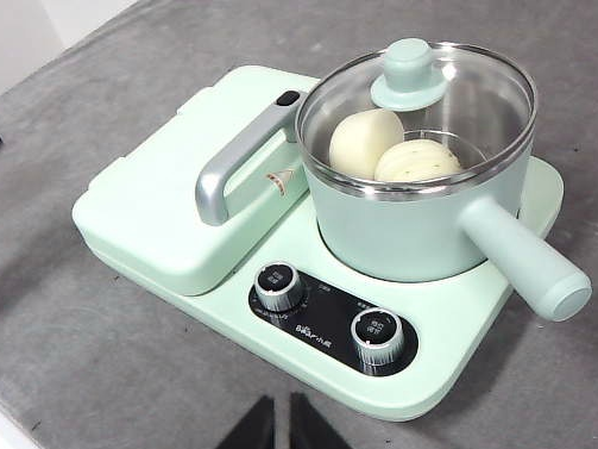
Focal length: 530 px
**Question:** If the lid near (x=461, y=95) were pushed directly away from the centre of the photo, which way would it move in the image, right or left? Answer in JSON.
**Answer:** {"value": "right"}

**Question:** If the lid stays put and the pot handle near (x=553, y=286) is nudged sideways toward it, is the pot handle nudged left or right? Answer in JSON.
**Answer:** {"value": "left"}

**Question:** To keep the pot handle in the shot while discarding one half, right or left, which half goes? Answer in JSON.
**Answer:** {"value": "left"}

